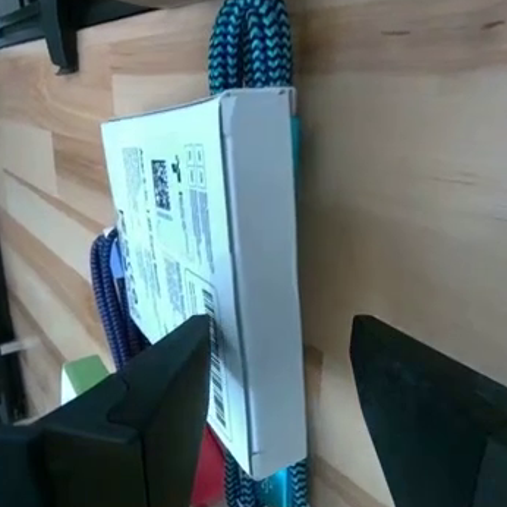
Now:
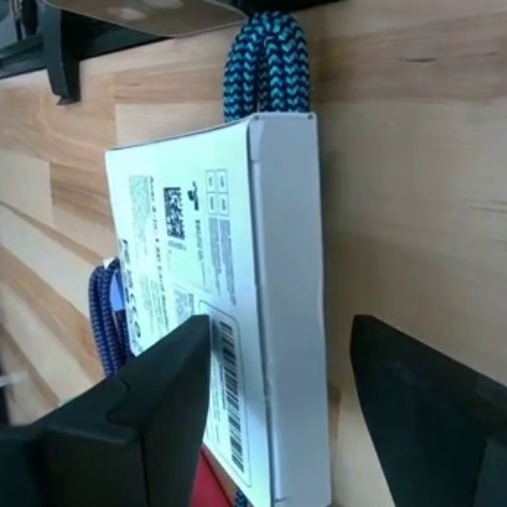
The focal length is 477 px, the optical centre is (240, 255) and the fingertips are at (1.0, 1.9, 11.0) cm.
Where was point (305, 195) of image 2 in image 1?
[278, 168]
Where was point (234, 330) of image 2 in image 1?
[213, 296]
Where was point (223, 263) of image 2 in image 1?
[203, 233]
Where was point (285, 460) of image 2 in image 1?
[260, 416]
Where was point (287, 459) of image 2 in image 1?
[262, 414]
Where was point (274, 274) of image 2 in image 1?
[247, 244]
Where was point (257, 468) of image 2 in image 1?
[236, 424]
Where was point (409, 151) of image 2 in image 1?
[384, 123]
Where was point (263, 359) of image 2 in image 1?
[238, 323]
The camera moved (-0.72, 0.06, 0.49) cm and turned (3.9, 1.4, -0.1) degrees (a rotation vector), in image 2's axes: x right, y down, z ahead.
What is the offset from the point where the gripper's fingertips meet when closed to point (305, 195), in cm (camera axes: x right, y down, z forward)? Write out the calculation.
In image 1: (278, 168)
Lens distortion: small
Without the rotation = (278, 168) rotated by (-3.9, -1.4, 0.1) degrees = (266, 201)
Shift in x = 266 − 305 = -39 px
Pixels from centre = 266 − 240 = 26 px
Depth = (focal length × move right − pixels from centre × move ahead) ÷ shift = (477 × (-0.72) − 26 × 0.49) ÷ (-39) = (-343.44 − 12.74) ÷ (-39) = -356.18 ÷ (-39) = 9.1 cm
Right of the camera = (x − centre x) × depth ÷ focal length = (305 − 240) × 9.1 ÷ 477 = 1.2 cm
Down from the camera = (y − centre y) × depth ÷ focal length = (195 − 255) × 9.1 ÷ 477 = -1.1 cm
From the fingertips = (right, down, depth) − fingertips = (1.2, -1.1, 9.1) − (1.0, 1.9, 11.0) = (0.2, -3.0, -1.9) cm
Between the fingers? no
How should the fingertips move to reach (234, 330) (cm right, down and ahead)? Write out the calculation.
In image 1: (213, 296)
Lens distortion: small
Without the rotation = (213, 296) rotated by (-3.9, -1.4, 0.1) degrees = (201, 329)
Shift in x = 201 − 234 = -33 px
Pixels from centre = 201 − 240 = -39 px
Depth = (focal length × move right − pixels from centre × move ahead) ÷ shift = (477 × (-0.72) − (-39) × 0.49) ÷ (-33) = (-343.44 − (-19.11)) ÷ (-33) = -324.33 ÷ (-33) = 9.8 cm
Right of the camera = (x − centre x) × depth ÷ focal length = (234 − 240) × 9.8 ÷ 477 = -0.1 cm
Down from the camera = (y − centre y) × depth ÷ focal length = (330 − 255) × 9.8 ÷ 477 = 1.5 cm
From the fingertips = (right, down, depth) − fingertips = (-0.1, 1.5, 9.8) − (1.0, 1.9, 11.0) = (-1.1, -0.4, -1.2) cm
Between the fingers? yes
